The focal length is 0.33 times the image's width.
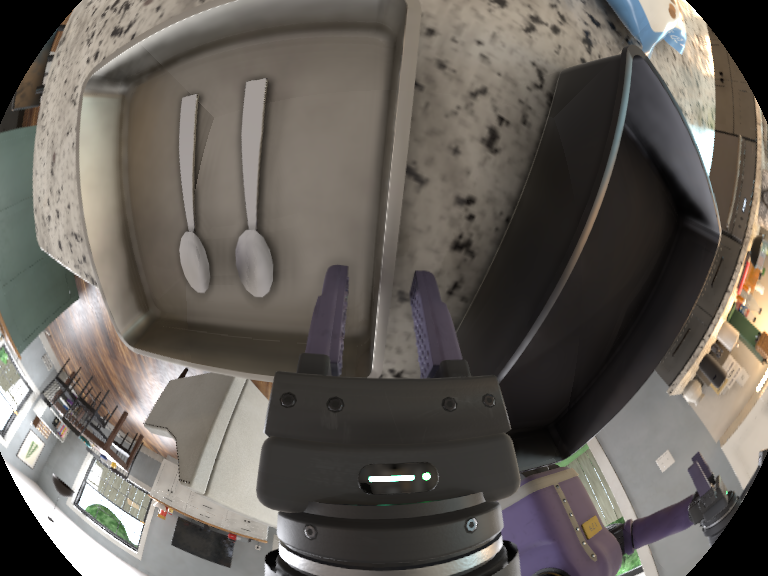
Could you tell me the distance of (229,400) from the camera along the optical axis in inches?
39.94

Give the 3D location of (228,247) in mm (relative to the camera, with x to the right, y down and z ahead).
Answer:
(-106, -28, 147)

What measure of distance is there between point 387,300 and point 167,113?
0.645ft

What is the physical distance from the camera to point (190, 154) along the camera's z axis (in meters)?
0.109

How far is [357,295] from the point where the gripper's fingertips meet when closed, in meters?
0.044

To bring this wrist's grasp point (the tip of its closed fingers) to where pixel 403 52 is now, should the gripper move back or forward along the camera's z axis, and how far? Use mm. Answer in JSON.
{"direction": "back", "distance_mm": 63}

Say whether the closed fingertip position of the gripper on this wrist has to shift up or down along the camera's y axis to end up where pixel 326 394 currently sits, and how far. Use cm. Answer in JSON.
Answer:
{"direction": "down", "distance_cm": 3.3}

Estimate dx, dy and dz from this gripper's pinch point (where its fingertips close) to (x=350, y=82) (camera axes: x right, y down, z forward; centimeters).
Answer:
(-1.7, -11.1, -2.3)

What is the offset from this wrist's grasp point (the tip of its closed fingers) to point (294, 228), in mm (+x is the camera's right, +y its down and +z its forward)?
(-53, -32, 16)

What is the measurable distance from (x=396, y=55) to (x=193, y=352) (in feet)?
0.736

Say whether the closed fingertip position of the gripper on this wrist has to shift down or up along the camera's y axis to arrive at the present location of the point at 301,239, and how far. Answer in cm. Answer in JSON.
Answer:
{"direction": "up", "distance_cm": 2.6}

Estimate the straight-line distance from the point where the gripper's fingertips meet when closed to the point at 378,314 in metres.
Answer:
0.019

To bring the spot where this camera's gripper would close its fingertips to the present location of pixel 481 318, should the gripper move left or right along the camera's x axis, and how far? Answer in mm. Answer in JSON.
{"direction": "right", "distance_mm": 67}

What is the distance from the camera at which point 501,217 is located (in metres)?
0.152

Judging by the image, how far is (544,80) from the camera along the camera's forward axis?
104 millimetres

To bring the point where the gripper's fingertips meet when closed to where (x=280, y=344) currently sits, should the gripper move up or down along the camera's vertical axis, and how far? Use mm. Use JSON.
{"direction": "down", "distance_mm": 44}

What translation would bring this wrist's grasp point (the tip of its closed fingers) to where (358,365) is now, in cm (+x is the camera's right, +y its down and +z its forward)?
(-1.4, 5.4, 2.5)

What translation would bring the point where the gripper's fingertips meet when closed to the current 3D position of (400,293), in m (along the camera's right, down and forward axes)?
(0.013, 0.008, 0.044)

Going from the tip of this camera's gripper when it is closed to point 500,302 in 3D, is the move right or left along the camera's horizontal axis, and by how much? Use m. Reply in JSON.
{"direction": "right", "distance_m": 0.073}

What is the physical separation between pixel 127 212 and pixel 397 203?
0.214 meters
